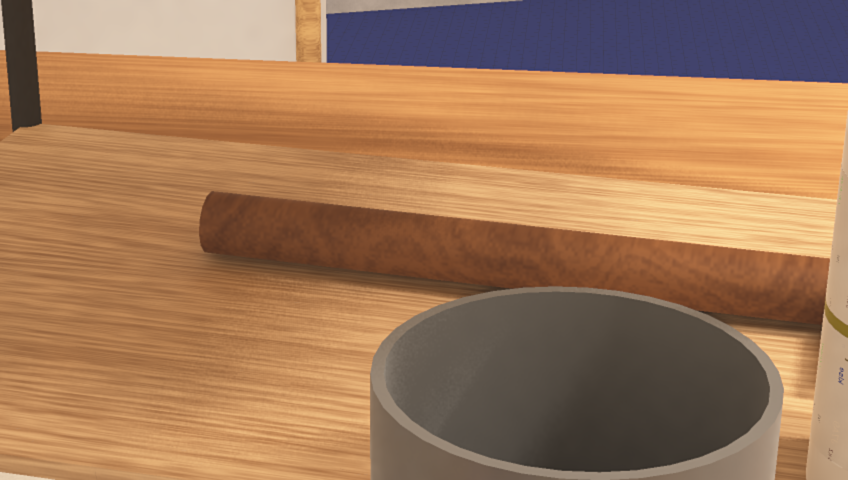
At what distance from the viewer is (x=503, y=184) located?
750 millimetres

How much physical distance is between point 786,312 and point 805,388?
43mm

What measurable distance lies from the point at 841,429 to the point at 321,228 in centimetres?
23.0

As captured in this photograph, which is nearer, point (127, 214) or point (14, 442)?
point (14, 442)

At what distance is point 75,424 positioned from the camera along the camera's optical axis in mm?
549

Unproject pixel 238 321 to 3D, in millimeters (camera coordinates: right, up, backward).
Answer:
(-68, -30, -620)

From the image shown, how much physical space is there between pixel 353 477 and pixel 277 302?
129 mm

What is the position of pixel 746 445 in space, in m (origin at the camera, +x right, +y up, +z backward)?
(0.067, -0.042, -0.350)

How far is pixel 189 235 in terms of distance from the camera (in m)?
0.693

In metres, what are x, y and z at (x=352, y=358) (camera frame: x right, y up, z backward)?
(-0.025, -0.041, -0.594)

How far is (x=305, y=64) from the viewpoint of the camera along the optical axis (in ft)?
3.065

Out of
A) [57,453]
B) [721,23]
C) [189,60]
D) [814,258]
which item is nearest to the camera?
[57,453]

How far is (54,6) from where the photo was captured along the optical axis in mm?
1743

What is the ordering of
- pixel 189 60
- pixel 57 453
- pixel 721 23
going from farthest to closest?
pixel 721 23 > pixel 189 60 > pixel 57 453

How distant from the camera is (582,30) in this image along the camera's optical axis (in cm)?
405.3

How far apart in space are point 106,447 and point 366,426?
83 millimetres

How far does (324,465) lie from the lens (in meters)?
0.527

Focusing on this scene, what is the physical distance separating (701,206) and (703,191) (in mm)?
18

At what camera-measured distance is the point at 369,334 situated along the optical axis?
0.612 m

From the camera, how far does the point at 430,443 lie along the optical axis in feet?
1.147

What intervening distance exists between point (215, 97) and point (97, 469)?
1.258ft

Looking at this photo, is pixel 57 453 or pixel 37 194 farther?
pixel 37 194
